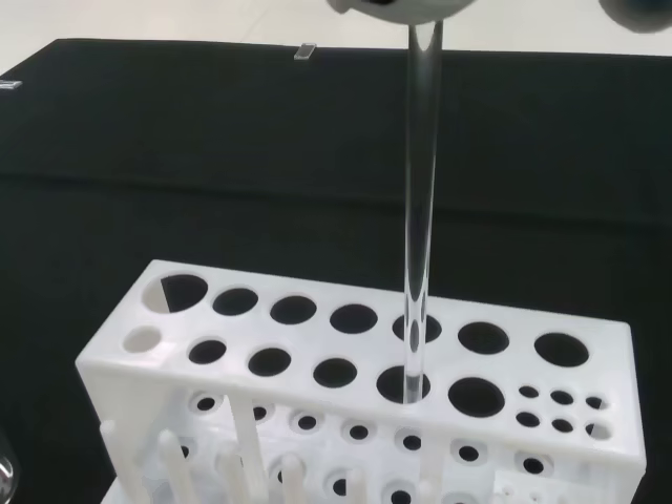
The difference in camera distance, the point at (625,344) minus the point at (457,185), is -27.1 cm.
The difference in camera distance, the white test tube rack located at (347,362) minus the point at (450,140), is -33.0 cm.
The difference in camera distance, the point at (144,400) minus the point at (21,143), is -30.9 cm.
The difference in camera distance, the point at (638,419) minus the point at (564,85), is -44.3 cm.
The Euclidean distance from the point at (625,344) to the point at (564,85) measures 48.2 cm.
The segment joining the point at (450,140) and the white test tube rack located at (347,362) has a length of 37.7 cm.
